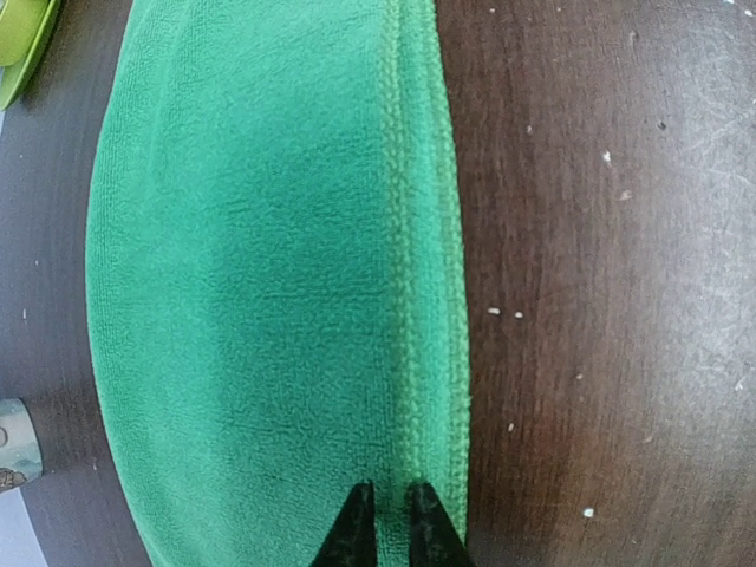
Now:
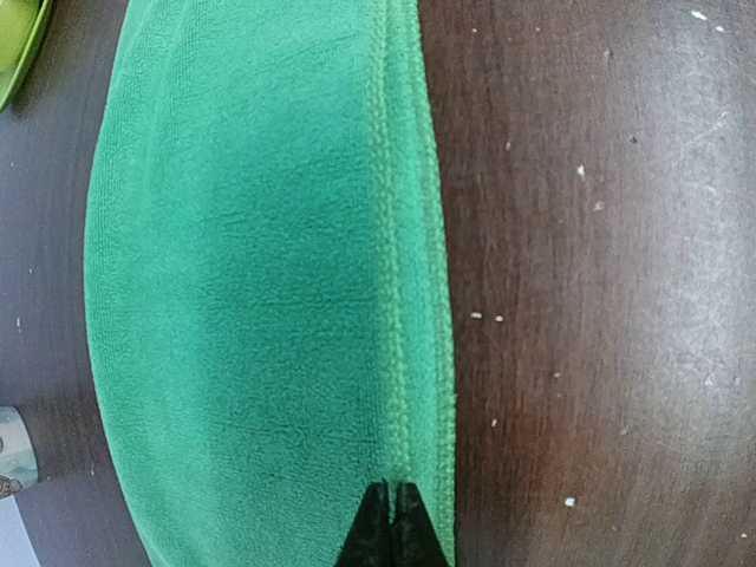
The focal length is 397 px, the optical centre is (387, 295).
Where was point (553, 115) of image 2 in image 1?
[577, 98]
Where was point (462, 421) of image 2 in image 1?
[476, 425]
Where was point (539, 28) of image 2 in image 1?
[560, 8]
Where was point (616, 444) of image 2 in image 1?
[639, 452]
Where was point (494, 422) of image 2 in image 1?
[511, 426]
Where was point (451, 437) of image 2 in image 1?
[465, 442]
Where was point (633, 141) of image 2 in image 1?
[662, 126]
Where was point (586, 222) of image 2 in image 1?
[613, 212]
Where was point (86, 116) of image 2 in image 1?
[93, 106]
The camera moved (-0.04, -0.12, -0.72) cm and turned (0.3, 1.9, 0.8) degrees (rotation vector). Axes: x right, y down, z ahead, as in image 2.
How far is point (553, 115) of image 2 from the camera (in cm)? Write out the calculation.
Same point in image 1: (577, 98)
Lens distortion: too large to triangulate
Estimated depth ≈ 8.8 cm
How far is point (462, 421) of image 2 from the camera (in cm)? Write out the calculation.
Same point in image 1: (476, 425)
Lens distortion: small
With the camera's turn undone = (476, 425) rotated by (-0.3, -1.9, -0.8) degrees = (464, 425)
Disparity in y = 425 − 421 = 4 px, too small to triangulate
Estimated depth ≈ 10.1 cm
